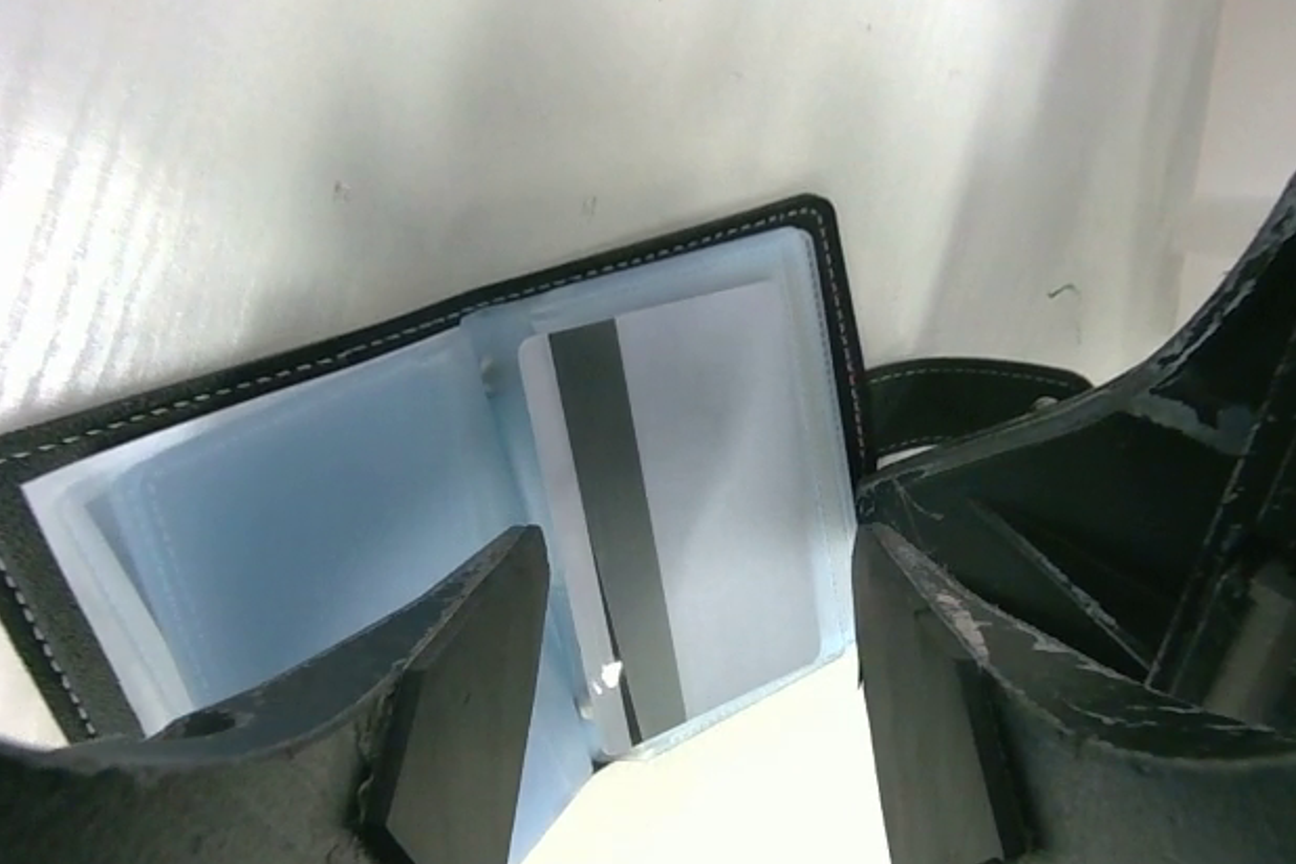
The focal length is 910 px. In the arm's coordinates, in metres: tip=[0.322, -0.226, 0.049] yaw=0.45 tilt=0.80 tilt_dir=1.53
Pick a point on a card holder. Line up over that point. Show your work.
Card holder: pixel (227, 389)
Where the gripper would land: (639, 507)
Error right in the image ≈ -0.068 m
Error up in the image ≈ 0.027 m
Image right, in the arm's axes = (cos(yaw), sin(yaw)) = (cos(0.45), sin(0.45)) = (0.900, 0.435)
Image up, in the arm's axes = (-sin(yaw), cos(yaw)) = (-0.435, 0.900)
Move = error right · image right + error up · image up = -0.068 · (0.900, 0.435) + 0.027 · (-0.435, 0.900) = (-0.073, -0.005) m
Target = tip + move = (0.322, -0.226) + (-0.073, -0.005) = (0.249, -0.231) m
Distance to move = √((-0.073)² + (-0.005)²) = 0.073 m
Already lined up (within 0.02 m)? 0.073 ≥ 0.02, so no
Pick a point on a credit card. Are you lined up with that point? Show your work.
Credit card: pixel (711, 409)
Where the gripper would land: (639, 507)
Error right in the image ≈ 0.015 m
Error up in the image ≈ 0.018 m
Image right, in the arm's axes = (cos(yaw), sin(yaw)) = (cos(0.45), sin(0.45)) = (0.900, 0.435)
Image up, in the arm's axes = (-sin(yaw), cos(yaw)) = (-0.435, 0.900)
Move = error right · image right + error up · image up = 0.015 · (0.900, 0.435) + 0.018 · (-0.435, 0.900) = (0.006, 0.023) m
Target = tip + move = (0.322, -0.226) + (0.006, 0.023) = (0.328, -0.203) m
Distance to move = √(0.006² + 0.023²) = 0.024 m
Lined up (within 0.02 m)? 0.024 ≥ 0.02, so no
